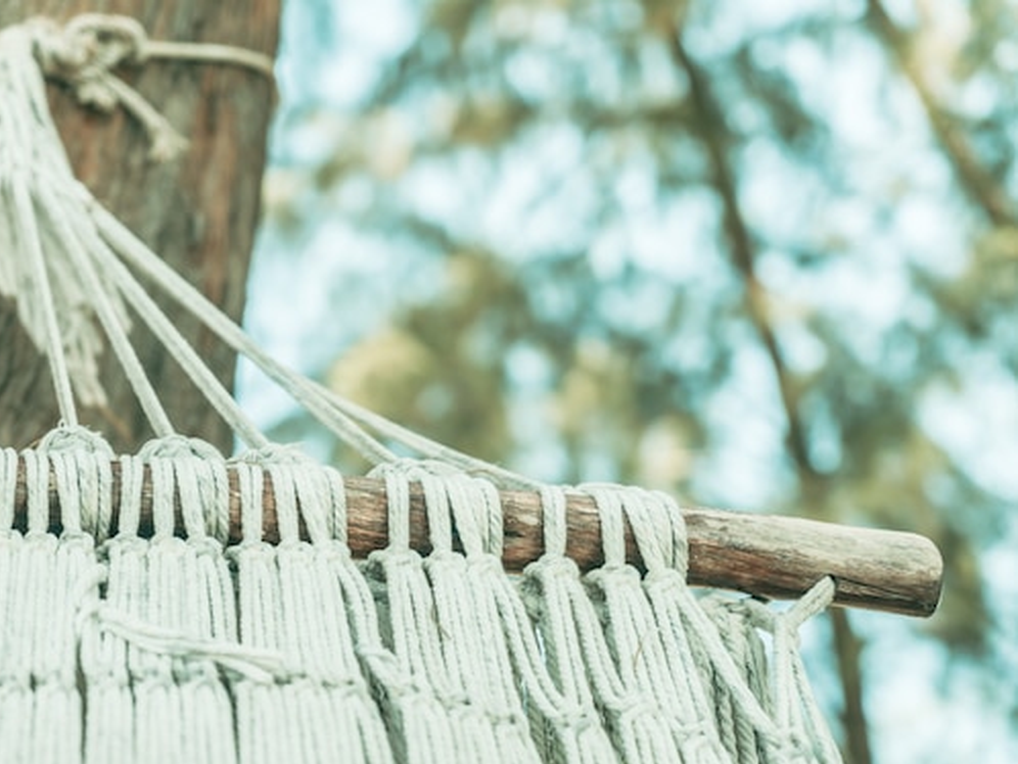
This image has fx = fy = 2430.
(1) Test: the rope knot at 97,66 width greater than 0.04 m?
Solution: Yes.
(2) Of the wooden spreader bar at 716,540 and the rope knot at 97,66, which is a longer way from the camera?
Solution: The rope knot is further.
